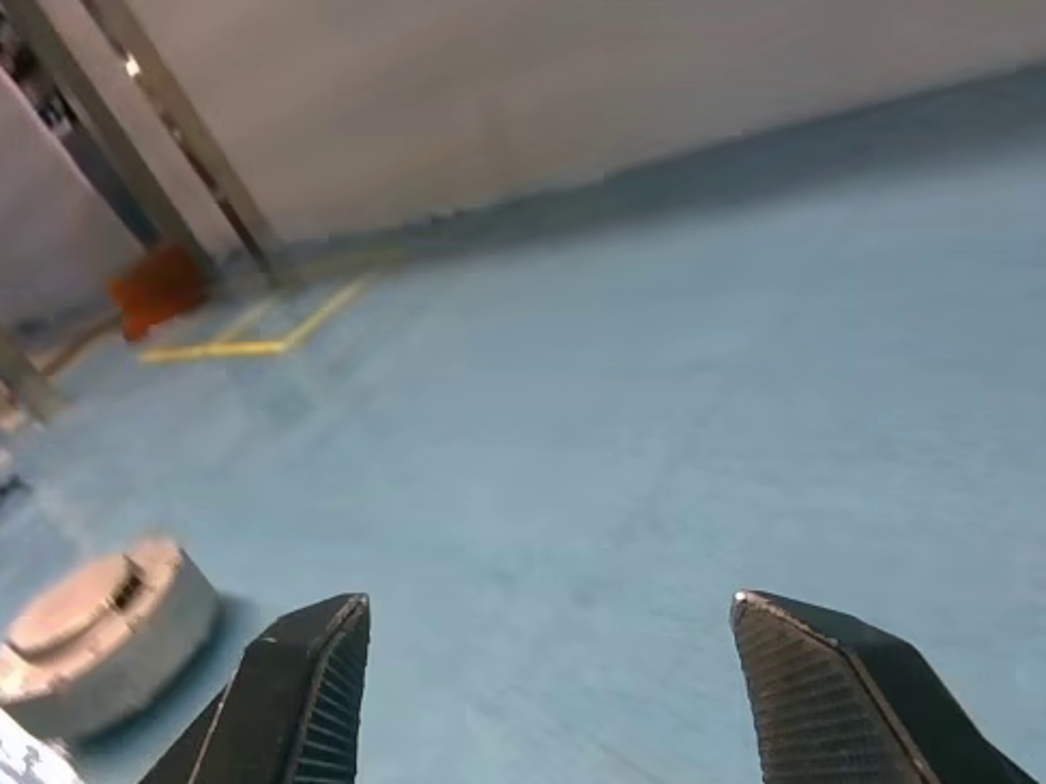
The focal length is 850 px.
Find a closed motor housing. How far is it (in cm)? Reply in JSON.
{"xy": [102, 636], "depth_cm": 31.8}
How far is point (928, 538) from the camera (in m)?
0.242
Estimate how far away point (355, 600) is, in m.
0.099
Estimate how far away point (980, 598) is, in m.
0.220
